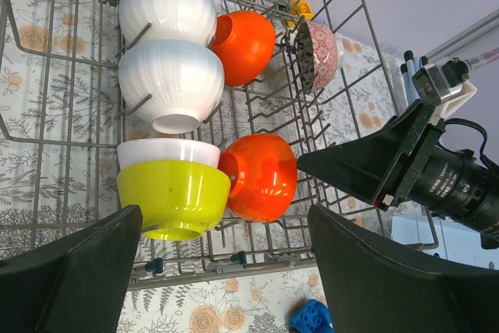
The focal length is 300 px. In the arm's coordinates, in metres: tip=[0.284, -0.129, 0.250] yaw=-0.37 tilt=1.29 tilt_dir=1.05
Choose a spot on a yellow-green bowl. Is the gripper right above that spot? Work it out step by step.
Yellow-green bowl: pixel (174, 198)
Going straight down, the gripper lands at: (131, 253)
Gap right in the image ≈ 0.005 m
Gap up in the image ≈ 0.033 m
Image right, in the arm's axes = (cos(yaw), sin(yaw)) = (cos(-0.37), sin(-0.37)) = (0.932, -0.362)
Image up, in the arm's axes = (-sin(yaw), cos(yaw)) = (0.362, 0.932)
Move = gap right × image right + gap up × image up = 0.005 × (0.932, -0.362) + 0.033 × (0.362, 0.932) = (0.017, 0.029) m
New position = tip + move = (0.284, -0.129) + (0.017, 0.029) = (0.301, -0.100) m
Length of the move = √(0.017² + 0.029²) = 0.034 m
Lined up (within 0.02 m)? 0.034 ≥ 0.02, so no
